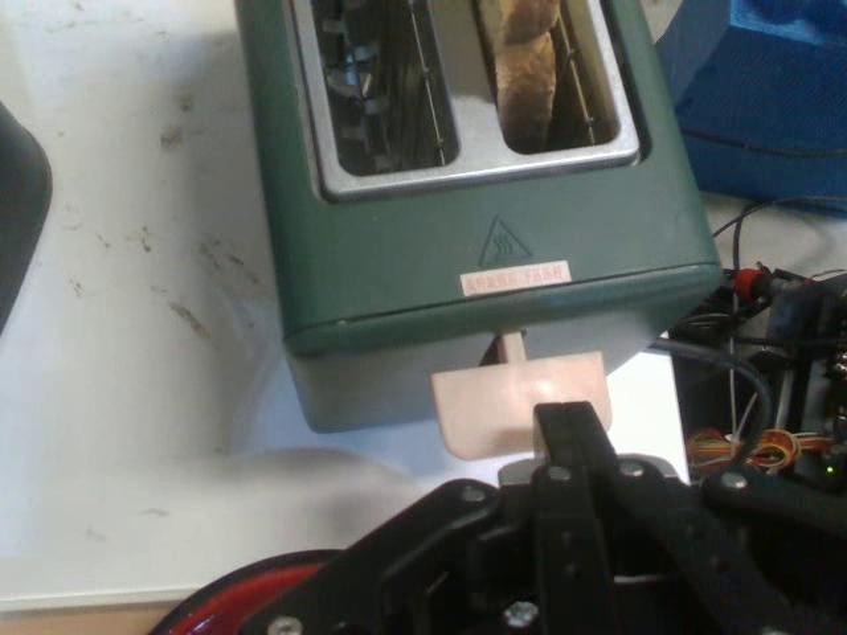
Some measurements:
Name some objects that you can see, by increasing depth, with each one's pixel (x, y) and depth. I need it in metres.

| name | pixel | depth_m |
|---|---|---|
| green toaster | [408, 236] | 0.218 |
| red round object | [221, 607] | 0.277 |
| black plastic object | [25, 185] | 0.357 |
| red round object | [745, 279] | 0.761 |
| blue box | [758, 87] | 0.822 |

